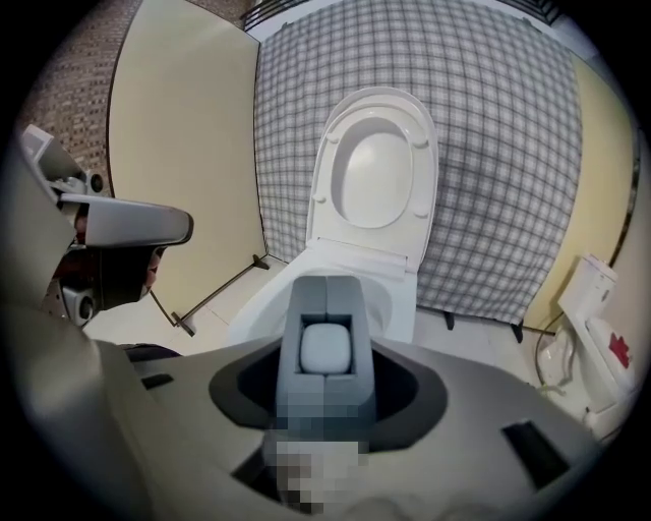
Prompt: How far is point 304,217 from where the picture was taken? Give it in mm. Answer in a sentence.
Response: The camera's distance to point 304,217 comes out to 889 mm.

Prompt: For this image, determine the depth of point 378,192. Give it in mm. Answer in a sentence.
Response: The distance between the lens and point 378,192 is 432 mm.

Prompt: Is point 357,332 nearer to the point the photo was taken from than point 435,157? Yes or no?
Response: yes

Prompt: Could you estimate how far point 257,252 is from the camera? Give it in mm. Answer in a sentence.
Response: From the viewpoint of this photo, point 257,252 is 1206 mm away.

Prompt: What is the direct line distance between point 257,252 and point 304,217? Give it in mm. Answer in a sentence.
Response: The estimated distance from point 304,217 to point 257,252 is 575 mm.

Prompt: How far back from the lens is point 393,229? Give it in mm. Answer in a sentence.
Response: The depth at point 393,229 is 413 mm.

